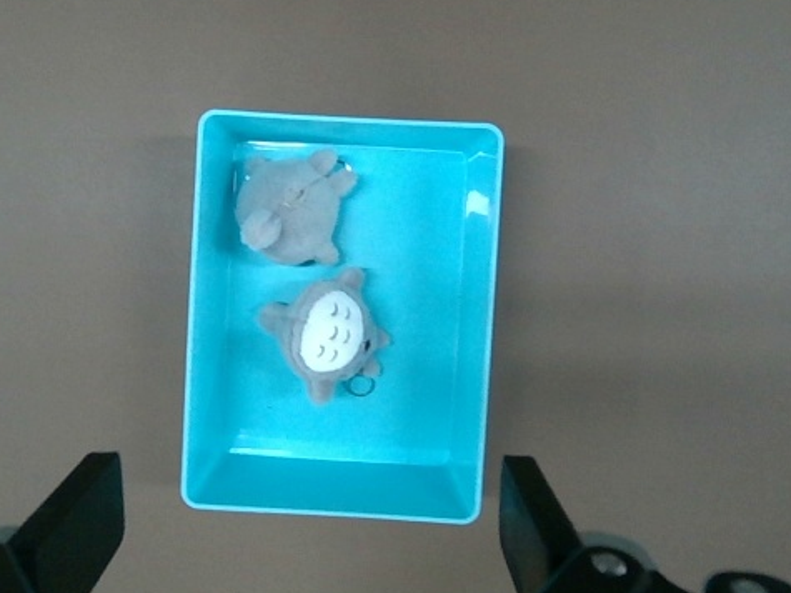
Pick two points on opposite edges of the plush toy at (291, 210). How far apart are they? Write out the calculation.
Actual size ≈ 9.3 cm
Opposite edges: (280, 262), (303, 158)
Size in the image = √((303 - 280)² + (262 - 158)²) = 107 px
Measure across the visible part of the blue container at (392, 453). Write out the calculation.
Actual size ≈ 24.7 cm
Opposite edges: (190, 307), (492, 324)
Size in the image = √((492 - 190)² + (324 - 307)²) = 302 px
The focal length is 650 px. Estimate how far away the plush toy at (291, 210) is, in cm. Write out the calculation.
Depth = focal length × actual size / size in the image = 650 × 9.3 / 107 = 56.5 cm
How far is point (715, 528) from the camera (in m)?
0.608
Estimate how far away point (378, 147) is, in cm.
60.9
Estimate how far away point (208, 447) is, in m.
0.573
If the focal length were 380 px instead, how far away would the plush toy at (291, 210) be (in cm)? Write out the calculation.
Depth = focal length × actual size / size in the image = 380 × 9.3 / 107 = 33.0 cm
